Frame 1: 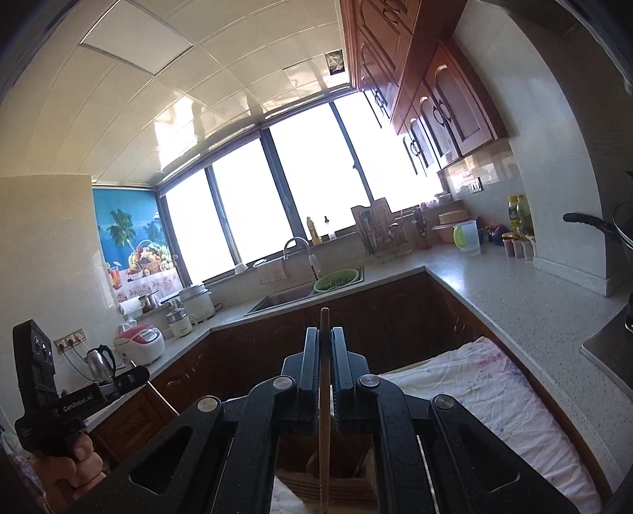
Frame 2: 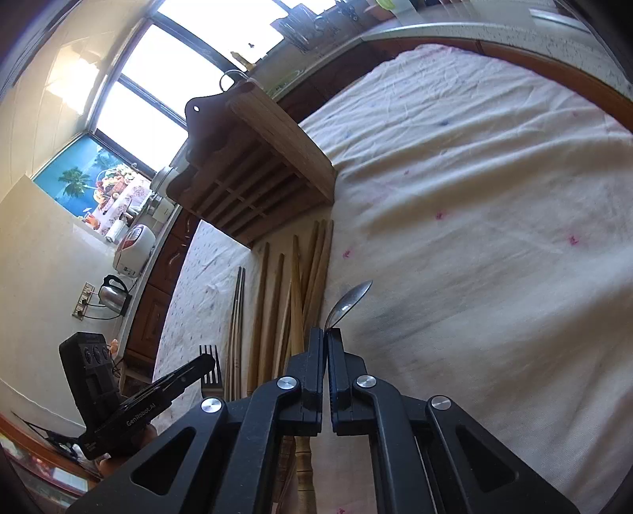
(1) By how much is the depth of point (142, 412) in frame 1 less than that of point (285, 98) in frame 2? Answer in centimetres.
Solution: 24 cm
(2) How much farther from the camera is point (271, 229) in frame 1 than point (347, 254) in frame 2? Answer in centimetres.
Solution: 203 cm
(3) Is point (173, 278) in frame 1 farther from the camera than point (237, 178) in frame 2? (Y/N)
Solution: Y
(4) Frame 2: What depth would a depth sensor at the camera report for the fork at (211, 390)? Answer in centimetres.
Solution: 20 cm
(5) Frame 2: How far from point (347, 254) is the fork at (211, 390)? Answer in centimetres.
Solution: 18 cm
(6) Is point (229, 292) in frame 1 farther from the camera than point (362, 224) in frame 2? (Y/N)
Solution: Y
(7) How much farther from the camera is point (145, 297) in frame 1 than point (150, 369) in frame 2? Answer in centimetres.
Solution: 73 cm
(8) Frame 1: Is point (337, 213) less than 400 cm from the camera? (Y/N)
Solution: Y
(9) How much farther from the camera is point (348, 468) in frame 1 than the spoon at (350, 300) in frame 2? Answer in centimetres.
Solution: 9 cm
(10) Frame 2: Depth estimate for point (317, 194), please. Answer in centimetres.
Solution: 22 cm
